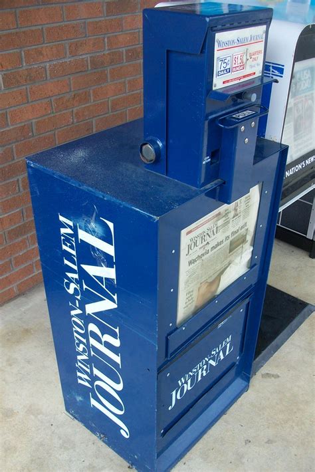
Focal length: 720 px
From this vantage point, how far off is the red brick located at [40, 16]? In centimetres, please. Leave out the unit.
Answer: 254
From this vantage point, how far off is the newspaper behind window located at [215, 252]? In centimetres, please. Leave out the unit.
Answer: 195
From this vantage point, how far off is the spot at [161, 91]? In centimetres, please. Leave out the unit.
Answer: 173
